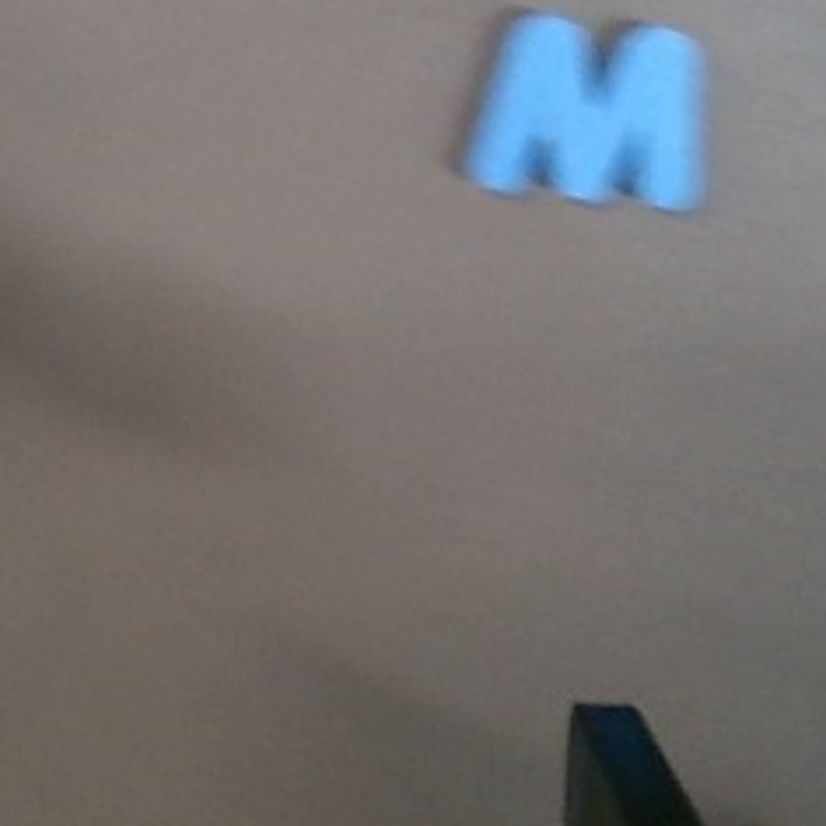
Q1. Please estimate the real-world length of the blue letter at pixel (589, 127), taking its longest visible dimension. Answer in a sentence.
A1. Tip to tip, the blue letter at pixel (589, 127) measures about 38 mm.

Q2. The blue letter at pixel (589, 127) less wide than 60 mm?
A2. yes

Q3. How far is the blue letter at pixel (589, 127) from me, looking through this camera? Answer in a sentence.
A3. From where the picture was taken, the blue letter at pixel (589, 127) is about 234 mm away.

